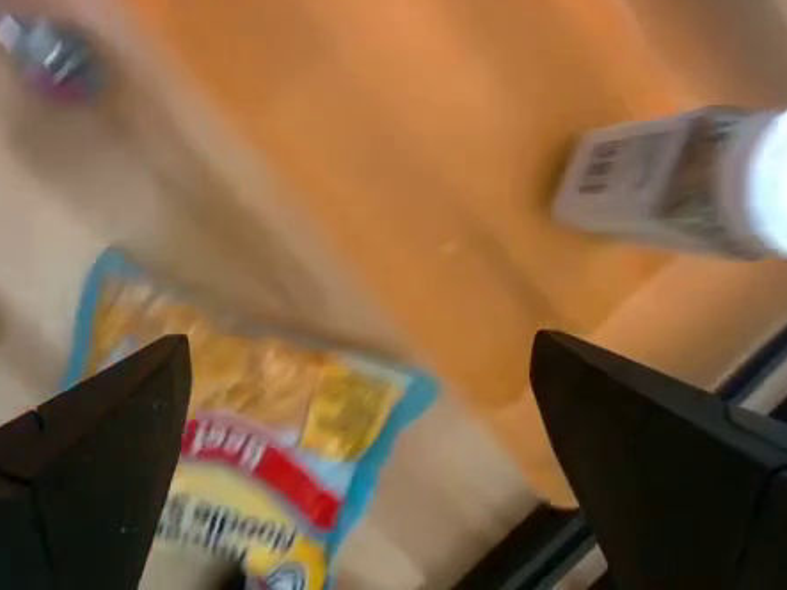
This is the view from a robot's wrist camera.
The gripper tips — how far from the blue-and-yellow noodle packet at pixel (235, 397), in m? 0.120 m
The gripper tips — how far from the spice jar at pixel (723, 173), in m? 0.141 m
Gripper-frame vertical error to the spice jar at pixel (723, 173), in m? 0.021 m up
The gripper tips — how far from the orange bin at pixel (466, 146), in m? 0.177 m
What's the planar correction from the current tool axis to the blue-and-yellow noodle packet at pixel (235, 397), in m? 0.042 m to the left, 0.066 m down
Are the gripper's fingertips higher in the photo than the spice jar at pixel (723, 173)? no
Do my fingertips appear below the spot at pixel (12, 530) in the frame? no
